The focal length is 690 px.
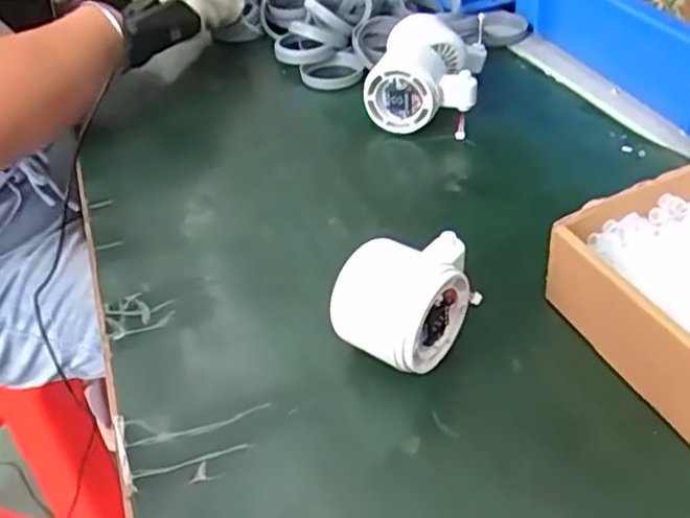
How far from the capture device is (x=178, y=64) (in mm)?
710

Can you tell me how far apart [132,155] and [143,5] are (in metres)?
0.14

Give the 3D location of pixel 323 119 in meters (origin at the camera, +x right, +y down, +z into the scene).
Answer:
(-0.018, -0.119, 0.591)

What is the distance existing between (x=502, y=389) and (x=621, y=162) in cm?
23.5

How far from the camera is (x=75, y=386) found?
777 mm

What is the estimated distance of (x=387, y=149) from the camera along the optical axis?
0.56 meters

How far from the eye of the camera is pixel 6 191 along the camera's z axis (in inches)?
27.46

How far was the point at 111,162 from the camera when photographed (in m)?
0.53

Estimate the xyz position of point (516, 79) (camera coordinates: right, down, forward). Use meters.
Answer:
(0.150, -0.156, 0.604)

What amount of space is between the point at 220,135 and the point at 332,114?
4.03 inches

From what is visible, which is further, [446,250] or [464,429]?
[446,250]

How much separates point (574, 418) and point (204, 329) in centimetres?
20.5

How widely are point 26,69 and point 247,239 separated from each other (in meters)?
0.23

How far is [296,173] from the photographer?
0.53m

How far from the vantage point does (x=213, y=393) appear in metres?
0.36

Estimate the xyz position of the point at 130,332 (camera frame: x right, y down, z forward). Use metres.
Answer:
(-0.124, 0.042, 0.399)

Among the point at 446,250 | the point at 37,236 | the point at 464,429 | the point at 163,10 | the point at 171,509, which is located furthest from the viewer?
the point at 37,236

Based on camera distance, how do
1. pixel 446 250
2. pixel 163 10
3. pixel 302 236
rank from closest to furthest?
pixel 446 250, pixel 302 236, pixel 163 10

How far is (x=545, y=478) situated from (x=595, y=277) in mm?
108

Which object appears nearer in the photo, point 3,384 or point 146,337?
point 146,337

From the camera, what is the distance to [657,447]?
324mm

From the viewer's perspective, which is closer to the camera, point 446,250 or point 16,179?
point 446,250

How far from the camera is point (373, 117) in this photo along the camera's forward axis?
556 millimetres
